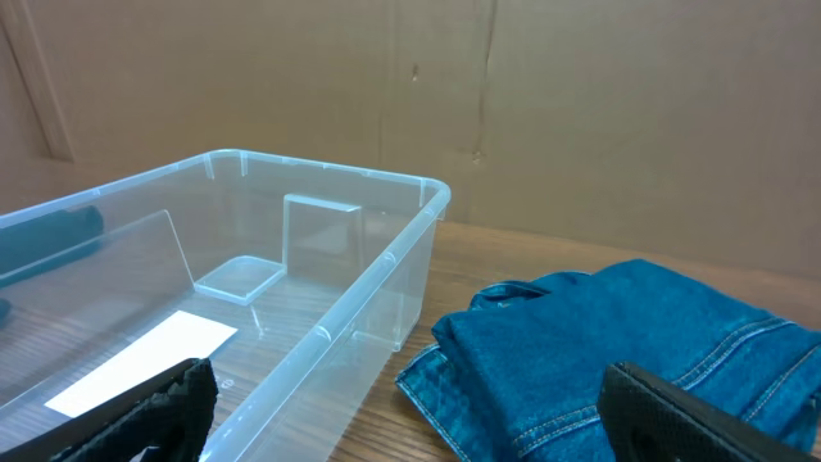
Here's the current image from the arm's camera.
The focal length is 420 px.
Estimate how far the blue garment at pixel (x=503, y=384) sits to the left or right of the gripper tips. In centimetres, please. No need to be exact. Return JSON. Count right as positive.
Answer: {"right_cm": 6}
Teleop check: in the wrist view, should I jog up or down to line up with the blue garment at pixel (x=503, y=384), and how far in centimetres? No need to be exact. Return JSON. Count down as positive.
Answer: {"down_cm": 12}
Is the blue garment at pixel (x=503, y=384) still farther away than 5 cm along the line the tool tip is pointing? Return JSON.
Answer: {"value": true}
